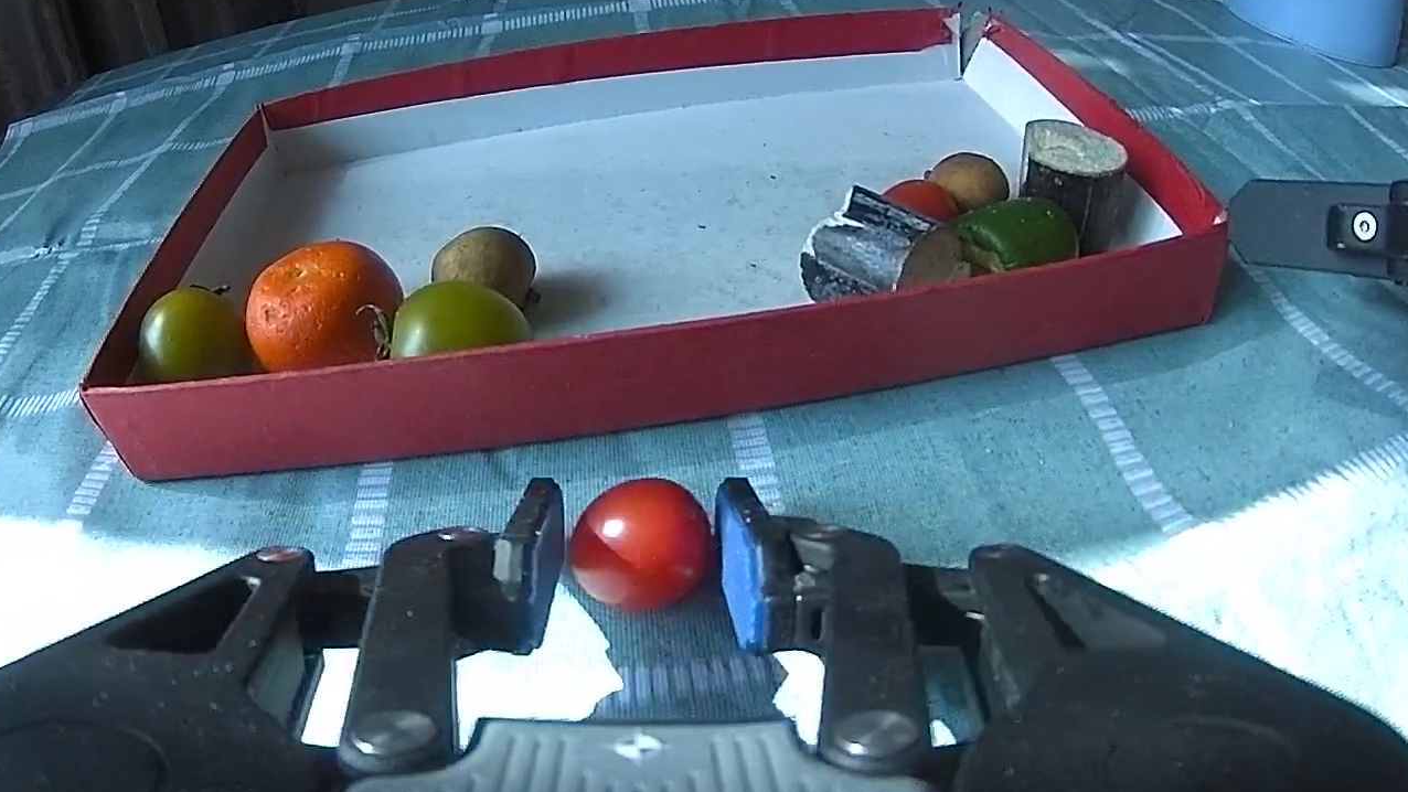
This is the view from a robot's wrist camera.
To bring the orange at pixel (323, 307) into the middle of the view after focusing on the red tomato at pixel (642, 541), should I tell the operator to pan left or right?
left
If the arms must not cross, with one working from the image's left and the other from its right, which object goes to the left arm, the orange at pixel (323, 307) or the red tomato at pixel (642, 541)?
the orange
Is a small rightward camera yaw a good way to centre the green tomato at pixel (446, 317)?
no
